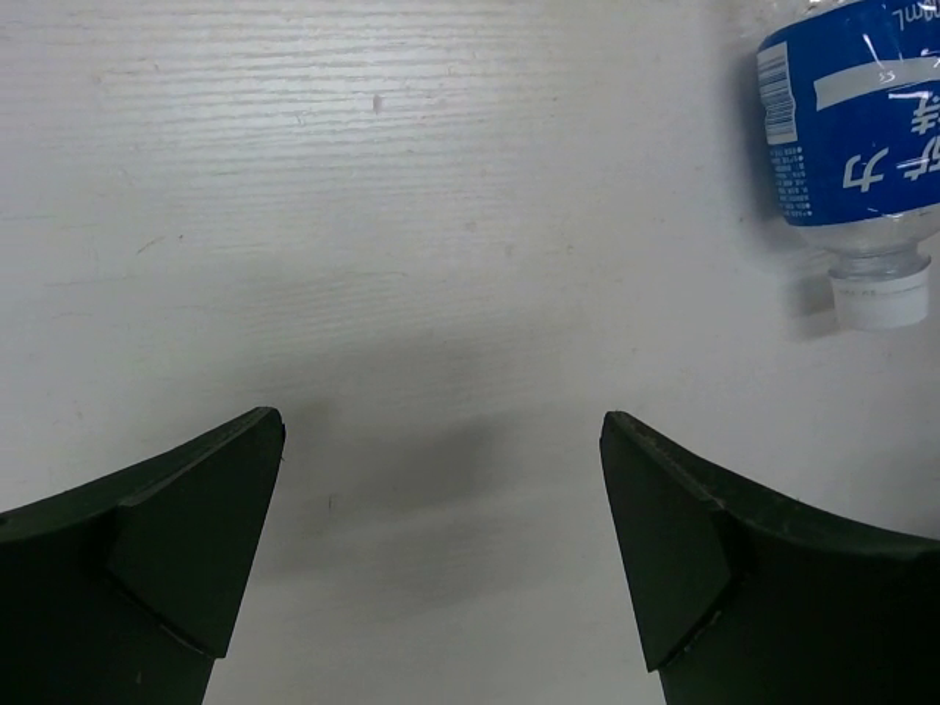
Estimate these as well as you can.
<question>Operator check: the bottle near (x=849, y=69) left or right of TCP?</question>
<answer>right</answer>
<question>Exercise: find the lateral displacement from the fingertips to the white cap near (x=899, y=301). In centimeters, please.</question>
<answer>right: 16.8 centimeters</answer>
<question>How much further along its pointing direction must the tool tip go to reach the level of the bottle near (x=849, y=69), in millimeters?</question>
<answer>105 millimeters</answer>
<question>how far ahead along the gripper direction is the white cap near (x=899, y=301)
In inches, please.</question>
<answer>2.7 inches</answer>
